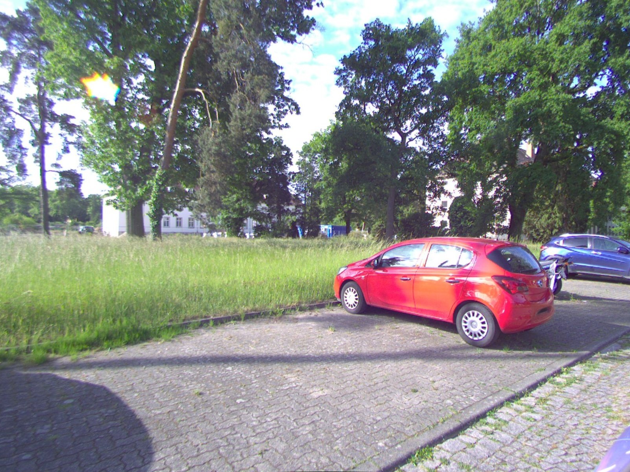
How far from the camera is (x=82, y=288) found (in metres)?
6.14

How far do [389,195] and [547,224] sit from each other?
27.8 meters

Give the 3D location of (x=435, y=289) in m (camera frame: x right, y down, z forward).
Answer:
(1.85, 0.79, 5.93)

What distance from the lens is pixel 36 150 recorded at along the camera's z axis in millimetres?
38937

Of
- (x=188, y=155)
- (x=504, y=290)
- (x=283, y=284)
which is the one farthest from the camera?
(x=188, y=155)

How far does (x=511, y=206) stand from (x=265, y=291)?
33839 mm

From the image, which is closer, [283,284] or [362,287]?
[362,287]

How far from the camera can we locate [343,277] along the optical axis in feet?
24.8

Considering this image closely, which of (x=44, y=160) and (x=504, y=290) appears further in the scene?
(x=44, y=160)

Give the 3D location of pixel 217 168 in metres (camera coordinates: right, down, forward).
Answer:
(-5.38, -3.58, 21.80)

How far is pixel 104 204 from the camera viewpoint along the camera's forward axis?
1012 inches

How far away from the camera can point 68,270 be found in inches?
250

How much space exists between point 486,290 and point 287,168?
170ft

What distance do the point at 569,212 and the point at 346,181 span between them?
110 ft

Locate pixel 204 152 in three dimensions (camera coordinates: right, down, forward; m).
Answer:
(-5.93, -4.35, 21.31)

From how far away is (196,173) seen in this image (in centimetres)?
2517

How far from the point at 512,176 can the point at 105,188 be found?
30623 millimetres

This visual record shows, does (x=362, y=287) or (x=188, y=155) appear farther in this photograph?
(x=188, y=155)

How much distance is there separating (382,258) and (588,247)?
407 inches

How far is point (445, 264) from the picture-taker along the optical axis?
19.8 feet

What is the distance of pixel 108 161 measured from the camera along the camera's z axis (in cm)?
2590

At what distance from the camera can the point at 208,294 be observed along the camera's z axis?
23.8 ft

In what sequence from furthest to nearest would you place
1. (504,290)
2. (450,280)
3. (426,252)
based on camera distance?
(426,252) → (450,280) → (504,290)
